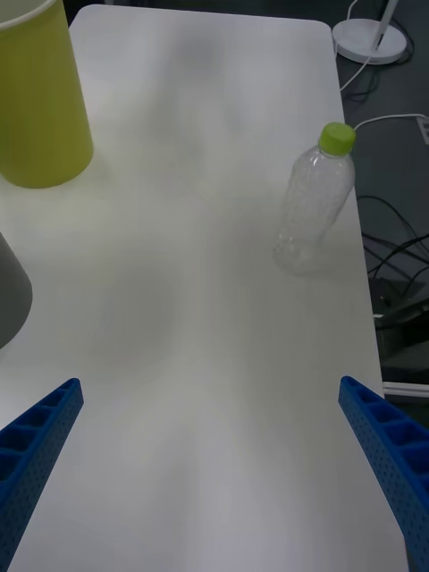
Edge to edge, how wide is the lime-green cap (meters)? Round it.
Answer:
0.03 meters
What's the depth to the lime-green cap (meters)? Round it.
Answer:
0.32 meters
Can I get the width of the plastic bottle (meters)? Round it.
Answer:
0.06 meters
